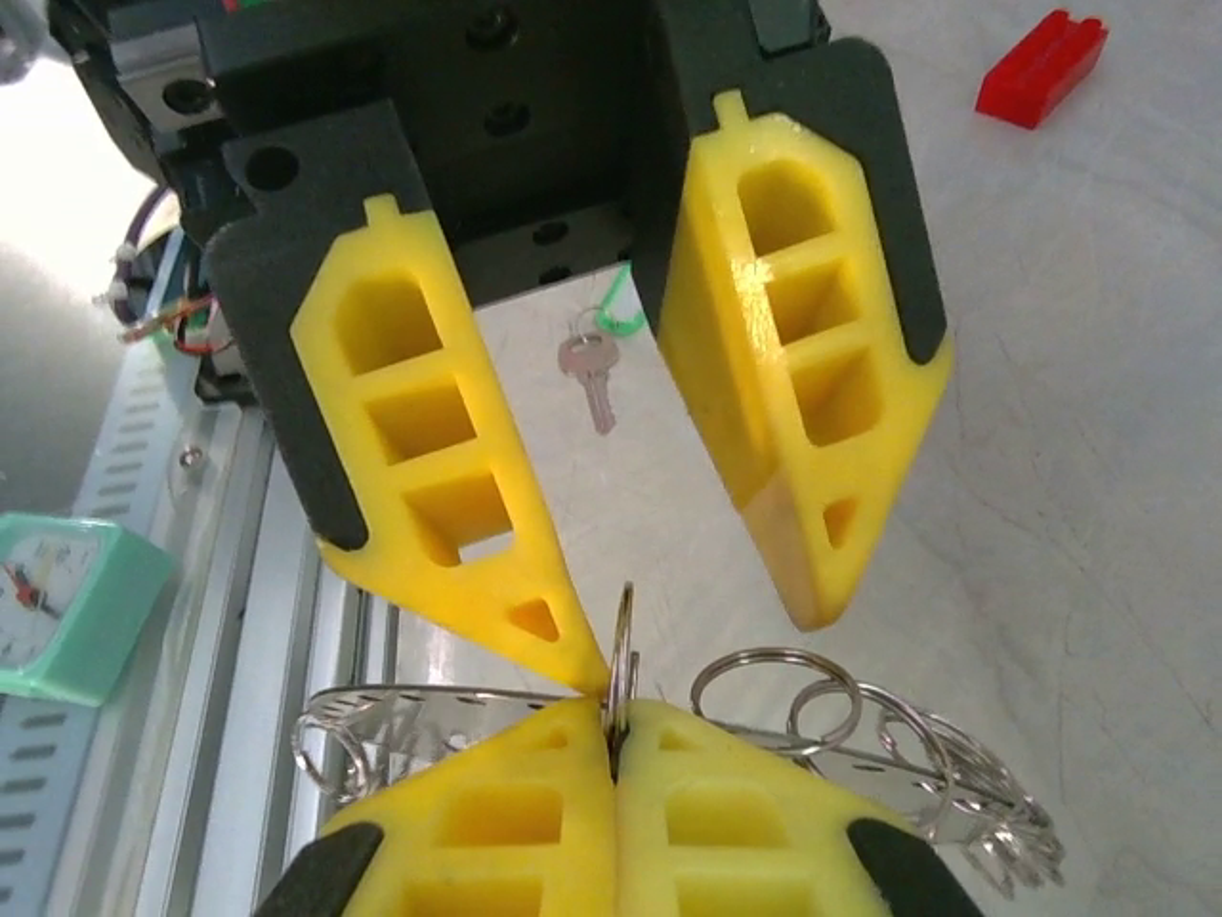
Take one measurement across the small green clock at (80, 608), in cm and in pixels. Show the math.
Physical size ≈ 6.4 cm
Edge pixels: (72, 700), (88, 520)
Apparent size = √((88 − 72)² + (700 − 520)²) = 181 px
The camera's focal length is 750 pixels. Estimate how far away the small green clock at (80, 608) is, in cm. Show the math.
Depth = focal length × physical size ÷ apparent size = 750 × 6.4 ÷ 181 = 26.5 cm
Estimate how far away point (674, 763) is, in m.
0.07
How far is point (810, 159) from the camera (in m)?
0.09
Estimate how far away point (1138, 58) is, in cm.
38.4
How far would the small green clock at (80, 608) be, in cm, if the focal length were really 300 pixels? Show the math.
Depth = focal length × physical size ÷ apparent size = 300 × 6.4 ÷ 181 = 10.6 cm
